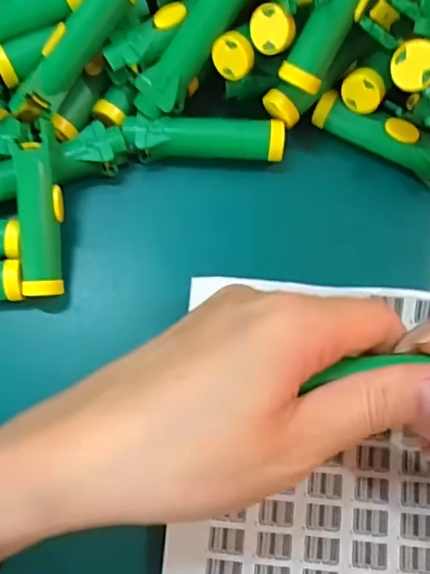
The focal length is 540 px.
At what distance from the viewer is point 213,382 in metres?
0.155

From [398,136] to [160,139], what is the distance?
11.8cm

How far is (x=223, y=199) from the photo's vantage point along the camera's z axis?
303 mm

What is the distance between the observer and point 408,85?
24.4cm

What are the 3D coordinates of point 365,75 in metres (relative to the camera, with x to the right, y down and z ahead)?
(0.070, -0.099, 0.262)

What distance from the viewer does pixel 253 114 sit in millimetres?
298

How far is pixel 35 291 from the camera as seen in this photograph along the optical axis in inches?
10.07

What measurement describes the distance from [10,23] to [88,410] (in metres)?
0.209

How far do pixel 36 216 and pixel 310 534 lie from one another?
18.6 centimetres

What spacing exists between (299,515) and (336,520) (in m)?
0.016

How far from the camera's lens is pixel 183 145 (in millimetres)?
279

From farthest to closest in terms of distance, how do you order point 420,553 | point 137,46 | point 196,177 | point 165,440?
1. point 196,177
2. point 137,46
3. point 420,553
4. point 165,440

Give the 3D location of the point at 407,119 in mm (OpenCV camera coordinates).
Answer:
(95, -83, 278)

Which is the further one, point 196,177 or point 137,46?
point 196,177

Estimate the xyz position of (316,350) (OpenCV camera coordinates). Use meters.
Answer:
(0.030, 0.019, 0.165)

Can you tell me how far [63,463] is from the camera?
0.151 metres

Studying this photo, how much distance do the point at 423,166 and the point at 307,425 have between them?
0.563 ft

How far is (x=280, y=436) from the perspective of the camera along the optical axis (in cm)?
15.7

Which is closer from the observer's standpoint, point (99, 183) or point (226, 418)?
point (226, 418)

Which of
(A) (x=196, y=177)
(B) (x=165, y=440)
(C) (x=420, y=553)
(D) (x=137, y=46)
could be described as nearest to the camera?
(B) (x=165, y=440)

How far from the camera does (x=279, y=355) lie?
0.158 m

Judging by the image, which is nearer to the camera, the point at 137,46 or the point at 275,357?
the point at 275,357
